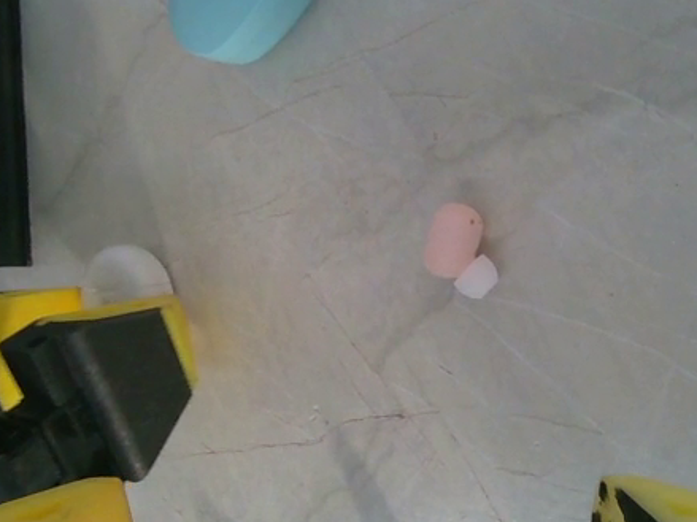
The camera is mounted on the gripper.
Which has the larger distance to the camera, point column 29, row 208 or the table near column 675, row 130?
Looks like point column 29, row 208.
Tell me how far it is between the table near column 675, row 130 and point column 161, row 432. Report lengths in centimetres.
~18.1 cm
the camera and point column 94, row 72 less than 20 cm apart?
no
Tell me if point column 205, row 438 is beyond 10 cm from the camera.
yes
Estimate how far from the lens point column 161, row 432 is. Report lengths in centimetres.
Its depth is about 21.4 cm.
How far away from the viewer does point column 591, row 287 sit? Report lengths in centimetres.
That's 16.4 cm.
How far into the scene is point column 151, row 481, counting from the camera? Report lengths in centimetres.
28.3 cm or so.
